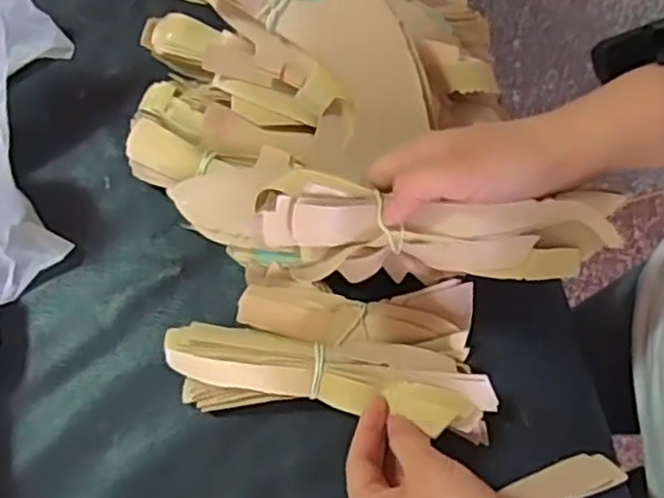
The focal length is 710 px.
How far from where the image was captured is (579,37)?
4.517ft

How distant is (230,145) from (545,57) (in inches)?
42.04

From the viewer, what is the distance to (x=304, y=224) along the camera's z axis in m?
0.374

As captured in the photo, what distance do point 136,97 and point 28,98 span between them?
0.077 meters

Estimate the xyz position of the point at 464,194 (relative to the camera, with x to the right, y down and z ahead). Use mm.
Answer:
(66, -27, 354)

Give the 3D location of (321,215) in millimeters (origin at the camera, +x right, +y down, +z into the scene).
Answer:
(-5, -17, 372)

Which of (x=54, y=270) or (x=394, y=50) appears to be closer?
(x=394, y=50)

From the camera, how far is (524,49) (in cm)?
137.5

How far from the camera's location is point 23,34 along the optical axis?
0.522 meters

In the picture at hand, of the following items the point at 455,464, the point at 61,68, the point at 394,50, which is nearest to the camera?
the point at 455,464

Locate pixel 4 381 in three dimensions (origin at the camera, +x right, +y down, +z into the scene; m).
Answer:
(-0.212, 0.086, 0.471)

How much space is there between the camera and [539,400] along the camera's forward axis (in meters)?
0.455

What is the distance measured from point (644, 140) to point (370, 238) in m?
0.146

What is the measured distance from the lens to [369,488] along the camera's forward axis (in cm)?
37.7

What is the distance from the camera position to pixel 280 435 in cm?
45.5

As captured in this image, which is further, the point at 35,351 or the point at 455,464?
the point at 35,351

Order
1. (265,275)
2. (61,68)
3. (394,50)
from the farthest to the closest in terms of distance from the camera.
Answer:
(61,68) > (265,275) > (394,50)

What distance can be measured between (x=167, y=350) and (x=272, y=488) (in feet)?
0.351

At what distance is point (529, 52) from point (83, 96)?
104.9 cm

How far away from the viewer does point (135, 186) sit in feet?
1.674

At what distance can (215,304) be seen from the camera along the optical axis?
0.483 m

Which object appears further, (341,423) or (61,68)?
(61,68)

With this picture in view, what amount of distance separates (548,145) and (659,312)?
0.204 metres
